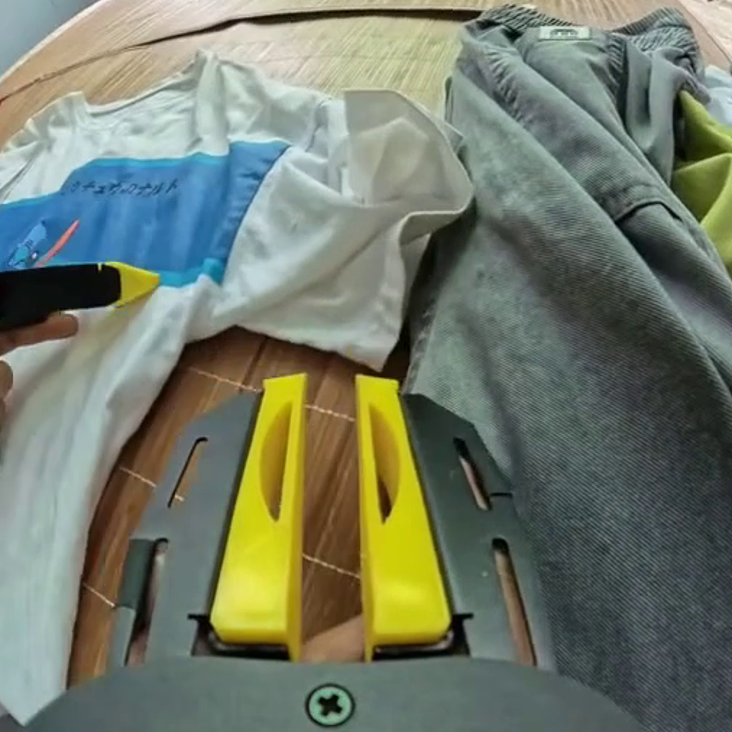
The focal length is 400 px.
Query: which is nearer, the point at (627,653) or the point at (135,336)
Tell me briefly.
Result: That's the point at (627,653).
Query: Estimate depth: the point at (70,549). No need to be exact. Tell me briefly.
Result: It's roughly 19 centimeters from the lens.
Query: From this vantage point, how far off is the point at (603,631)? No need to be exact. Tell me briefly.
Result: It's roughly 9 centimeters from the lens.
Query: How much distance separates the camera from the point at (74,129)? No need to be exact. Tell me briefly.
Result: Close to 41 centimeters.
